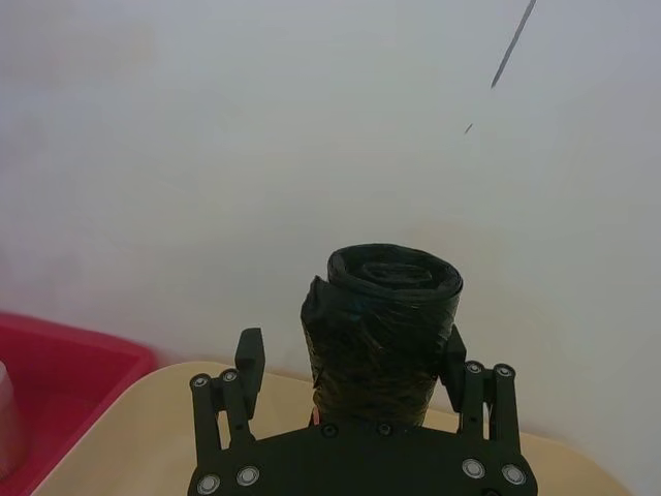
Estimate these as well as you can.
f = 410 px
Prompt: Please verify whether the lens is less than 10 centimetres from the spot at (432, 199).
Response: no

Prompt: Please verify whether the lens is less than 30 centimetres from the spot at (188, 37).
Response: yes

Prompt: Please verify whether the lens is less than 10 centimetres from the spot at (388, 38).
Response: no

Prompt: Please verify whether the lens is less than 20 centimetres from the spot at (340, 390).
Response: yes

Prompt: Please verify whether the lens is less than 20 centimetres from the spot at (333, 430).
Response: yes

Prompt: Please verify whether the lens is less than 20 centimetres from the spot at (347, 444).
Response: yes

